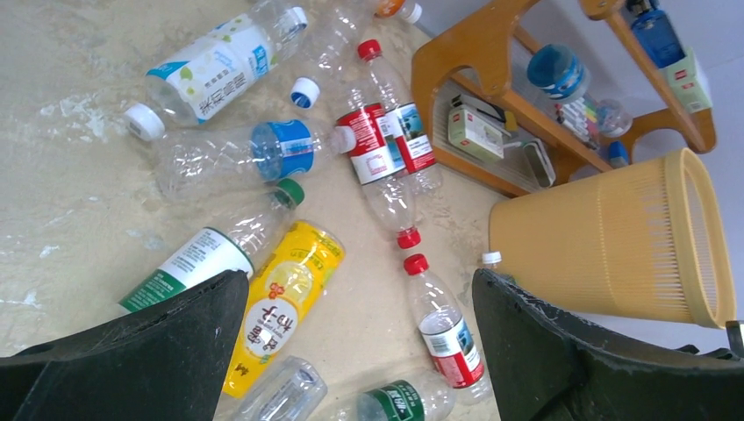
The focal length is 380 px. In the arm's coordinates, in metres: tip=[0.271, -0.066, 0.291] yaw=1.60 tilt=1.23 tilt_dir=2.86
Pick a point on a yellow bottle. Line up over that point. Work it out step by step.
Yellow bottle: at (288, 285)
Where the gripper would land: (175, 300)
Error right in the picture: about 0.081 m
Error up in the picture: about 0.015 m
Picture right, in the arm's axes = (cos(yaw), sin(yaw)) = (cos(1.60), sin(1.60)) = (-0.029, 1.000)
Picture up, in the arm's axes = (-sin(yaw), cos(yaw)) = (-1.000, -0.029)
Move = error right * picture right + error up * picture up = 0.081 * (-0.029, 1.000) + 0.015 * (-1.000, -0.029) = (-0.017, 0.081) m
Target = tip + move = (0.271, -0.066) + (-0.017, 0.081) = (0.254, 0.015) m
Distance to move = sqrt((-0.017)^2 + 0.081^2) = 0.083 m
Lined up before the move (within 0.02 m)? 0.083 >= 0.02, so no
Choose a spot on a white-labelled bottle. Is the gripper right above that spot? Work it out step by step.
White-labelled bottle: at (208, 74)
Where the gripper would land: (175, 300)
Error right in the picture: about -0.016 m (measured parallel to the ground, though from here the point appears right of the landing spot)
Error up in the picture: about 0.197 m
Picture right, in the arm's axes = (cos(yaw), sin(yaw)) = (cos(1.60), sin(1.60)) = (-0.029, 1.000)
Picture up, in the arm's axes = (-sin(yaw), cos(yaw)) = (-1.000, -0.029)
Move = error right * picture right + error up * picture up = -0.016 * (-0.029, 1.000) + 0.197 * (-1.000, -0.029) = (-0.197, -0.022) m
Target = tip + move = (0.271, -0.066) + (-0.197, -0.022) = (0.074, -0.088) m
Distance to move = sqrt((-0.197)^2 + (-0.022)^2) = 0.198 m
Lined up (within 0.02 m)? 0.198 >= 0.02, so no
